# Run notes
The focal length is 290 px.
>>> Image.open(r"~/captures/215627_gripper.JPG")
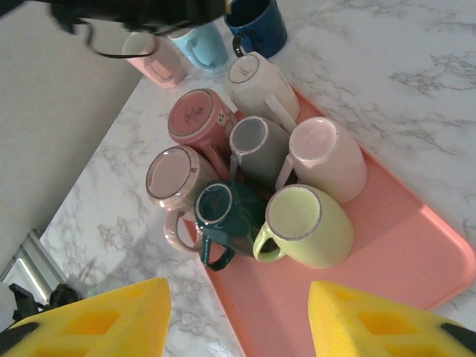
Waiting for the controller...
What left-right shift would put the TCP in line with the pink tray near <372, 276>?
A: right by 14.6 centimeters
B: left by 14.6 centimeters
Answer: A
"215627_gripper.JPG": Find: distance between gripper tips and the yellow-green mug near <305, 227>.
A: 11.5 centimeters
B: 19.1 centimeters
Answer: B
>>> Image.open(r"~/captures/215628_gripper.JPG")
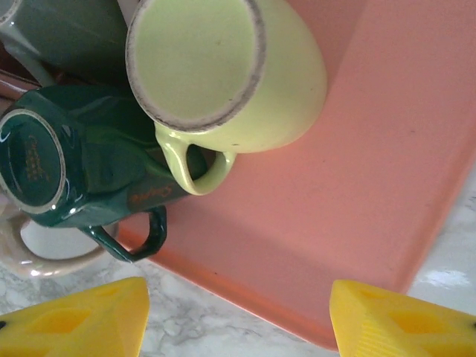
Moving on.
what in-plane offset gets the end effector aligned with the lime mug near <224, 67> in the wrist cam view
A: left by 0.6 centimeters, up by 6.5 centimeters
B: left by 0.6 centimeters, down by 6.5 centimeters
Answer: A
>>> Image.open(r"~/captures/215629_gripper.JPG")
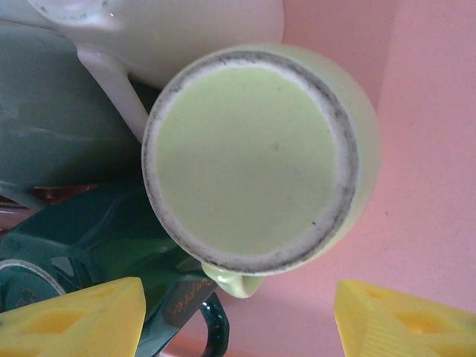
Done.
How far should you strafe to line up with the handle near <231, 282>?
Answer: left by 0.3 centimeters
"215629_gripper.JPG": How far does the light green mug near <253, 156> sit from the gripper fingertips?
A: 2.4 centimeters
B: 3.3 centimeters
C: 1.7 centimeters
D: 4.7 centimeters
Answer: D
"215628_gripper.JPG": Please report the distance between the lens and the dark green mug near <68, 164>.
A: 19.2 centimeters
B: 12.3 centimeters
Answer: B
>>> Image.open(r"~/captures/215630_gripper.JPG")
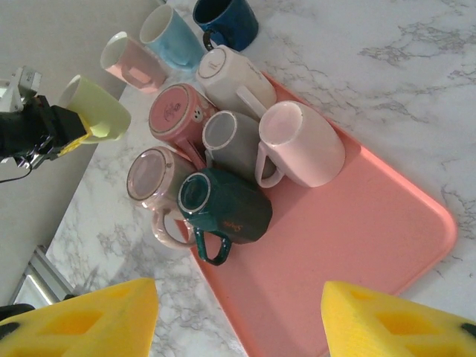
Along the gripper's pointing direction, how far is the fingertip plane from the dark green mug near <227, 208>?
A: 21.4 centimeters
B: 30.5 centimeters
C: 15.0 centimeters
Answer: A
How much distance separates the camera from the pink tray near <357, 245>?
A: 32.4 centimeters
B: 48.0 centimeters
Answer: A
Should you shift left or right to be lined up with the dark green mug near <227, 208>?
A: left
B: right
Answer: A
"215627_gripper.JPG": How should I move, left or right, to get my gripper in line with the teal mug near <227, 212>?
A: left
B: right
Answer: A
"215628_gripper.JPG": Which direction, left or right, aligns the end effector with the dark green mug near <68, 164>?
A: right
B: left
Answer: B
